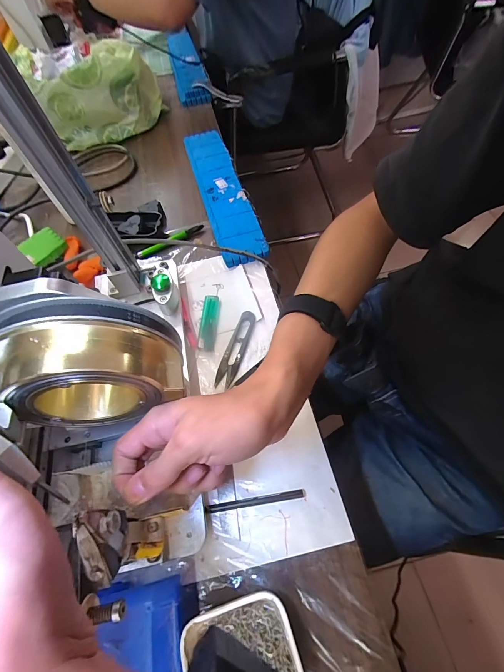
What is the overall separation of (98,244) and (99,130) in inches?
17.34

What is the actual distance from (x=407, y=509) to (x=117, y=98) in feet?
2.776

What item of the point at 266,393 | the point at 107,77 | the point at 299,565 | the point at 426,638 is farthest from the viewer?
the point at 426,638

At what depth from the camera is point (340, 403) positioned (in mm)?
507

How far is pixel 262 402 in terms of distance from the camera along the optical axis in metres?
0.196

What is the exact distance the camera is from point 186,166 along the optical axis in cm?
57.8

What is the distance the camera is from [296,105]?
91.0 cm

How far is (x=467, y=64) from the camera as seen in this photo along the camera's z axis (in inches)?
37.49

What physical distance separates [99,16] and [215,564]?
109.4 centimetres

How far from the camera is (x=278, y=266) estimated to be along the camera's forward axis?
134.1cm

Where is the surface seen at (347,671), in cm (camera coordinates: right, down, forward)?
(7.2, 25.4, 22.8)

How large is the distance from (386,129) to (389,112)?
77mm

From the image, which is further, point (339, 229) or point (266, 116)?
point (266, 116)

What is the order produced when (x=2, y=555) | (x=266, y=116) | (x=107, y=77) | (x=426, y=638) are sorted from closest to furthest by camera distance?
(x=2, y=555) < (x=107, y=77) < (x=426, y=638) < (x=266, y=116)

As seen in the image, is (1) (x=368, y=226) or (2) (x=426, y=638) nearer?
(1) (x=368, y=226)

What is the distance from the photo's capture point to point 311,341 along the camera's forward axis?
0.242m

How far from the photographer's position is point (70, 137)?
1.993ft

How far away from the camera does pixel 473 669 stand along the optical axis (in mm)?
704

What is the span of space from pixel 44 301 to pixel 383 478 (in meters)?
0.415

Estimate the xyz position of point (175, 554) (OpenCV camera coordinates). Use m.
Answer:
(-0.066, 0.187, 0.259)

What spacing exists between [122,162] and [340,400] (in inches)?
24.20

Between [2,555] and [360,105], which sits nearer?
[2,555]

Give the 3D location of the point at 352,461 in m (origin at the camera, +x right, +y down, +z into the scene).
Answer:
(0.141, 0.177, 0.427)
